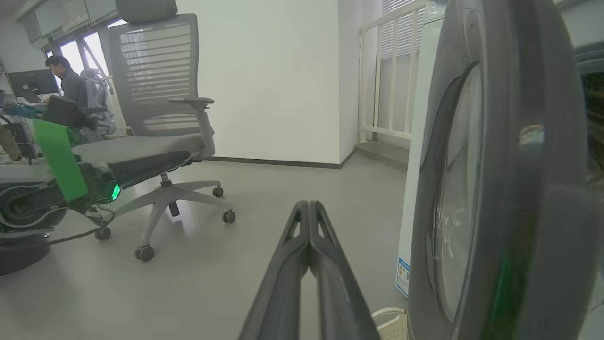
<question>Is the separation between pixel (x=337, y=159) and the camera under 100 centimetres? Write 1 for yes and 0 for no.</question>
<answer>0</answer>
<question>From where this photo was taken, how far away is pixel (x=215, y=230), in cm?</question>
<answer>104.2 centimetres.</answer>
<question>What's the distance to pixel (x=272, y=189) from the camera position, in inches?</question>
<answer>57.0 inches.</answer>
